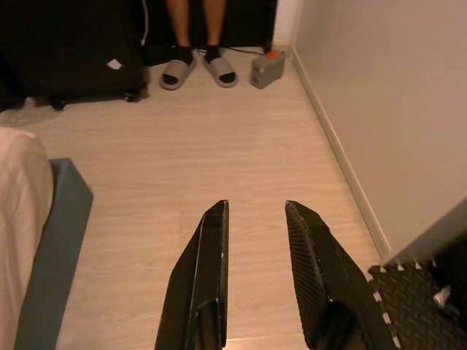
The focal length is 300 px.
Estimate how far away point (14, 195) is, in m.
0.59
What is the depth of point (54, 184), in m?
0.78
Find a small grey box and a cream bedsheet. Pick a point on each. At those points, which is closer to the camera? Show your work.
Small grey box: pixel (268, 65), depth: about 133.8 cm
Cream bedsheet: pixel (26, 185), depth: about 62.8 cm
Comparison: 62.8 < 133.8
Answer: cream bedsheet
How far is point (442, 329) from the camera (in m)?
0.75
